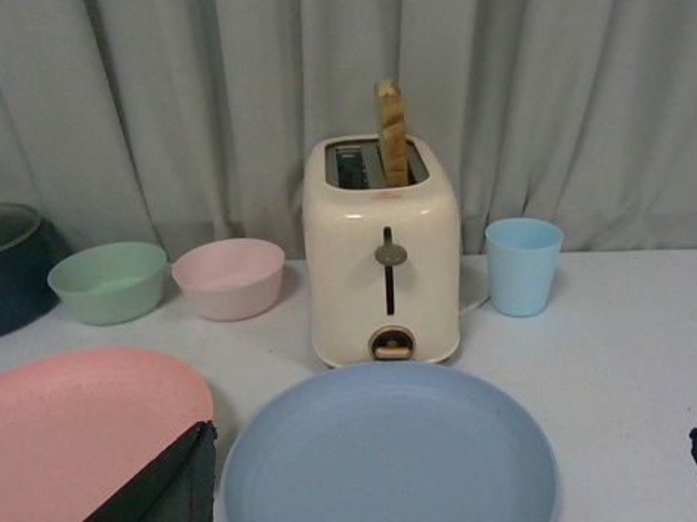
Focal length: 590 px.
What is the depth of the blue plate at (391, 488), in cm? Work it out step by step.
True size ≈ 22.0 cm
Opposite edges: (222, 492), (555, 492)
Size in the image = 555 - 222 = 333 px
Depth = focal length × true size / size in the image = 590 × 22.0 / 333 = 39.0 cm
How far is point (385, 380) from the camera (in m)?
0.49
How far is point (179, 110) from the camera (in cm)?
60.9
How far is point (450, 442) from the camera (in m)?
0.45
